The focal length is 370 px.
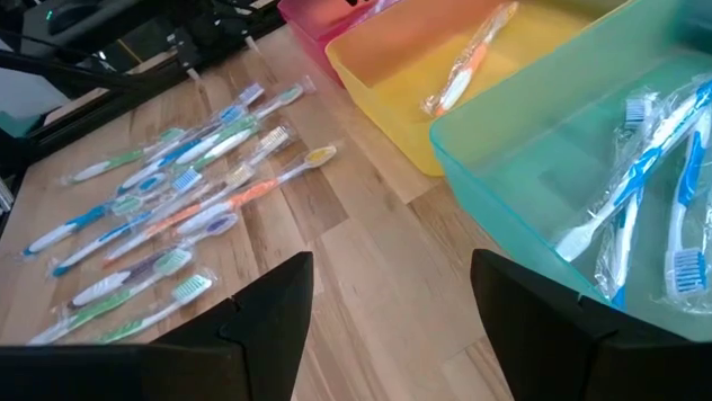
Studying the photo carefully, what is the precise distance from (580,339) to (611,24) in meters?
0.289

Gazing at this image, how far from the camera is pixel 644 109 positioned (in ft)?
0.847

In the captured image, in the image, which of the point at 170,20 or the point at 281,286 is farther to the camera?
the point at 170,20

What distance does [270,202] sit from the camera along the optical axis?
0.353 metres

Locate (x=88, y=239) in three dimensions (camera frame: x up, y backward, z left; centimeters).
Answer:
(-4.4, -41.3, 30.0)

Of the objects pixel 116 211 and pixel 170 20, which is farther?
pixel 170 20

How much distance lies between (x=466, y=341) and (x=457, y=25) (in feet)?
1.164

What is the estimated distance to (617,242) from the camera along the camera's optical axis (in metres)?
0.210

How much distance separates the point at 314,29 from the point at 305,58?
0.204 feet

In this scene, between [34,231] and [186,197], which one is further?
[34,231]

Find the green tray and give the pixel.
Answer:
[526,212]

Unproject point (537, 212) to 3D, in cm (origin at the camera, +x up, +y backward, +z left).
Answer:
(-0.8, -25.3, -12.8)

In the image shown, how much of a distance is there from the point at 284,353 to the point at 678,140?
0.285m

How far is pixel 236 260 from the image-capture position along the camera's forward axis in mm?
320

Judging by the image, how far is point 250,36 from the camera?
604 mm

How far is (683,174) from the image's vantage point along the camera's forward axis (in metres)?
0.225

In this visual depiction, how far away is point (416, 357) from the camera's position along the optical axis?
22.2 centimetres

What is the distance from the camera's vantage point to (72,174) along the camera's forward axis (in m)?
0.529
